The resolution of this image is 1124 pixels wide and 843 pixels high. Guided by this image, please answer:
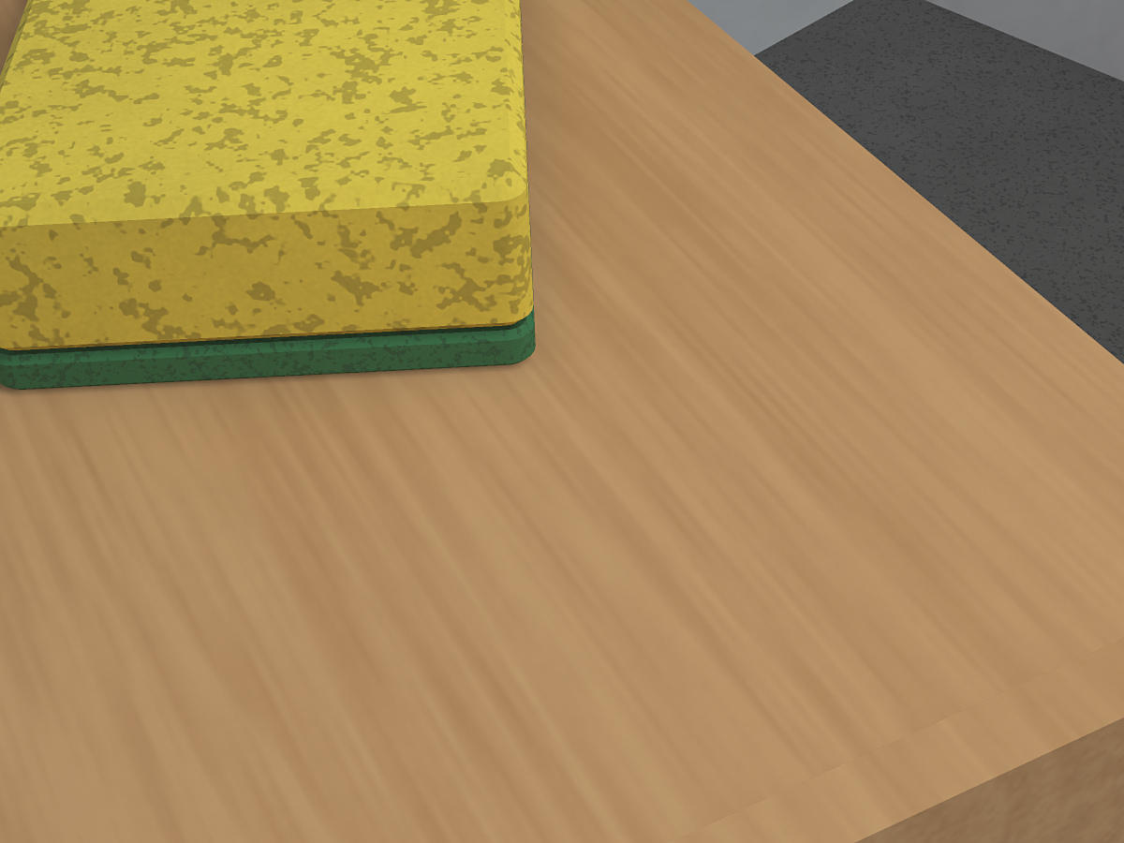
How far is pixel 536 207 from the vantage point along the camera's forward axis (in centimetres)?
28.5

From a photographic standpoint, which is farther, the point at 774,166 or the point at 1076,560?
the point at 774,166

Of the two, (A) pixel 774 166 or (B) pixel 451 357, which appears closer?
(B) pixel 451 357

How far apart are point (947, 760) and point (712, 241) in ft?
0.326

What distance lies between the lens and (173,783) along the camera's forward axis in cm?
20.4

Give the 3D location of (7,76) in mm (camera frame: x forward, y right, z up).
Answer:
(262, -77, 48)

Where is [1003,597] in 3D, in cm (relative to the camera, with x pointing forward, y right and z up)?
(22.1, 5.2, -2.1)

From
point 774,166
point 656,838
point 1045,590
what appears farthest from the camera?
point 774,166

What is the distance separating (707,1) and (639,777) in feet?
8.461

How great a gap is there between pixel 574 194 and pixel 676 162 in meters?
0.018

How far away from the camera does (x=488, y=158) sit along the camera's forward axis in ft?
0.794

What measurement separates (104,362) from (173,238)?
0.076 ft

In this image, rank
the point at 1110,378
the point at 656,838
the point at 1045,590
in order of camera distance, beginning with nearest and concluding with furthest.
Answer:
the point at 656,838, the point at 1045,590, the point at 1110,378

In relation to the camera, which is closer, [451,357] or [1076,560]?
[1076,560]

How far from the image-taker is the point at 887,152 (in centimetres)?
100.9

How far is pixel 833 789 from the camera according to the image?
7.86 inches

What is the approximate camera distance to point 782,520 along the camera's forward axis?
0.232m

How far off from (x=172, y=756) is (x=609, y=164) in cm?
12.6

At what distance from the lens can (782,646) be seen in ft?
0.708

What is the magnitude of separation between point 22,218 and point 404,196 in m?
0.048

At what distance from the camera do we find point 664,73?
12.35 inches

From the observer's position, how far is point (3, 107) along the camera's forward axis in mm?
256

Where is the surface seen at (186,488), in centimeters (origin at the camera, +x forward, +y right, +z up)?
(24.0, -4.8, -0.9)
